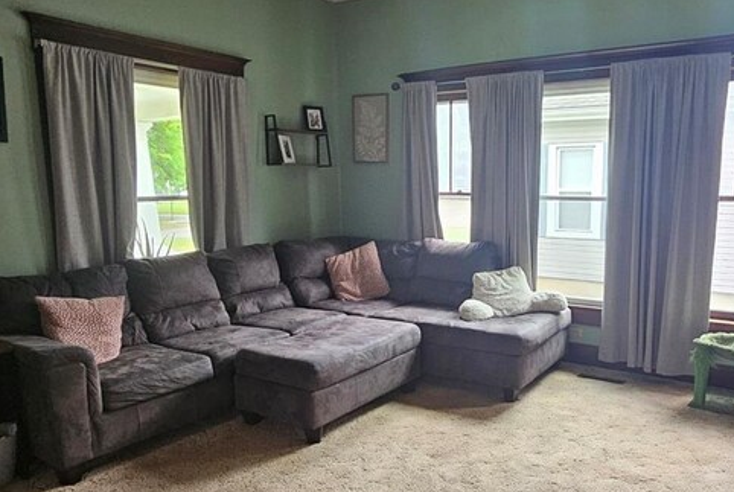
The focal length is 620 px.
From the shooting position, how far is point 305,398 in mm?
3191

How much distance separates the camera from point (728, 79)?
387 centimetres

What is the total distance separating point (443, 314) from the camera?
4321 millimetres

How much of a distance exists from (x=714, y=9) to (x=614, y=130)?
0.90 metres

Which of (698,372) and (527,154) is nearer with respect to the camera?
(698,372)

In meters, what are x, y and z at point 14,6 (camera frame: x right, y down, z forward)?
(-1.92, -1.30, 3.43)

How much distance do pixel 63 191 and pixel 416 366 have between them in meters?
2.40

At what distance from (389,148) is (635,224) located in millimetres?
2114

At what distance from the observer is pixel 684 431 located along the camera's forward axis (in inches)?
132

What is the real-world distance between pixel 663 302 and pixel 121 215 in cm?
358

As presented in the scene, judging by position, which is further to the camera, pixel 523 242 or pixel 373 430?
pixel 523 242

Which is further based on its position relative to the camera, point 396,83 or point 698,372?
point 396,83

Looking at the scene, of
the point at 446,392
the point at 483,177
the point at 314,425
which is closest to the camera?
the point at 314,425

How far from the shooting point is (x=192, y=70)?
4369 mm

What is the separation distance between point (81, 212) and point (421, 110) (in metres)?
2.71

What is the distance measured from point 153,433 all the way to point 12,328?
0.89 metres

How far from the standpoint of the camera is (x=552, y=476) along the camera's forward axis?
285 cm

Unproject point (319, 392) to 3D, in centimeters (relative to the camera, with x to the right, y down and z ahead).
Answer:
(-25, 76, 321)

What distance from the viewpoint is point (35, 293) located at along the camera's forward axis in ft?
10.7

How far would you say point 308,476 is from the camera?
2881mm

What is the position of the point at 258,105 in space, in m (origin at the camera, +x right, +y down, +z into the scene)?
(-0.86, -1.10, 4.95)

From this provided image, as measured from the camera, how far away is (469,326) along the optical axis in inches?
156

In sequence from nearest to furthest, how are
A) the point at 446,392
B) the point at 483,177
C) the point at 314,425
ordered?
1. the point at 314,425
2. the point at 446,392
3. the point at 483,177
